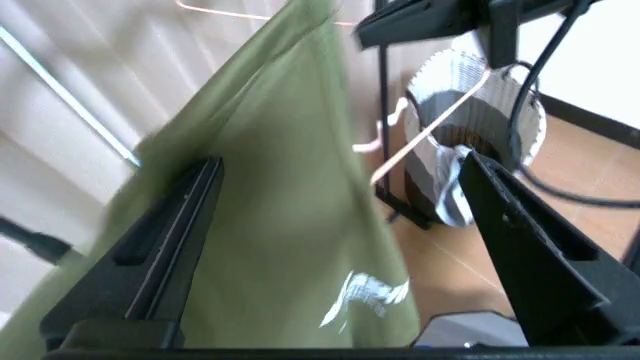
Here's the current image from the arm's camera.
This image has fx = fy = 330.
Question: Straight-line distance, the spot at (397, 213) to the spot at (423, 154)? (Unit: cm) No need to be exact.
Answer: 36

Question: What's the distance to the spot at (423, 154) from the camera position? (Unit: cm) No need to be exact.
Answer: 95

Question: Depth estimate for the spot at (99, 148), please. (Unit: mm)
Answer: 625

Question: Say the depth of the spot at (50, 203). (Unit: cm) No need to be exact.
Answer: 64

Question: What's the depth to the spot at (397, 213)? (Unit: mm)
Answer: 1242

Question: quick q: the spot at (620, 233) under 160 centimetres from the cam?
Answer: yes

